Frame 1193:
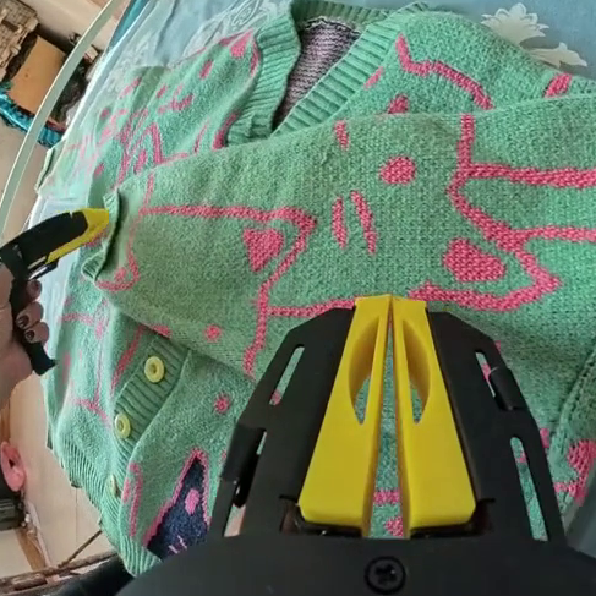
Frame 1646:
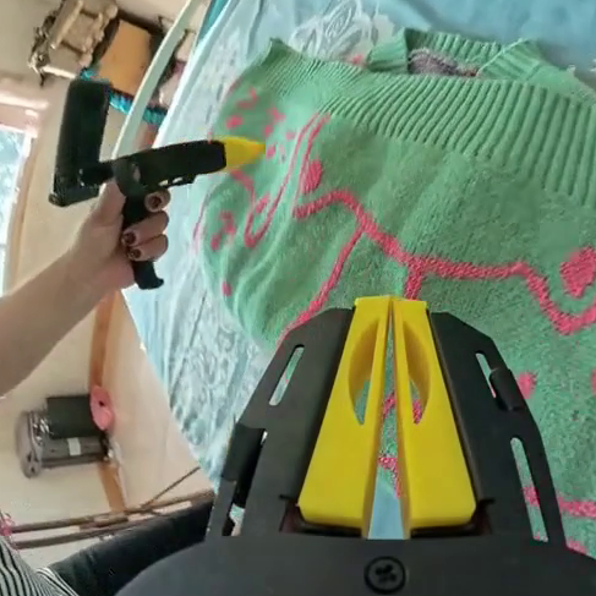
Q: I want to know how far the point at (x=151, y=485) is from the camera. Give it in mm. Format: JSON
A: {"value_mm": 2320}
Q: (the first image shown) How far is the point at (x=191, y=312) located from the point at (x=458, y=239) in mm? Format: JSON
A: {"value_mm": 195}
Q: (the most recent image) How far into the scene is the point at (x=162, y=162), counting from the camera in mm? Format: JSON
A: {"value_mm": 261}
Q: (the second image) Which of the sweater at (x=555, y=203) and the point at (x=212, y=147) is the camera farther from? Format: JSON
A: {"value": "point at (x=212, y=147)"}
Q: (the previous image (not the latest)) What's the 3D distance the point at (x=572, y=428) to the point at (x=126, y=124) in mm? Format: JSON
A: {"value_mm": 559}
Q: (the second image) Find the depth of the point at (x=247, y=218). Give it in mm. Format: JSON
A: {"value_mm": 366}
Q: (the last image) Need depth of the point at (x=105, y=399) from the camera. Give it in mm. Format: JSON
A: {"value_mm": 3149}
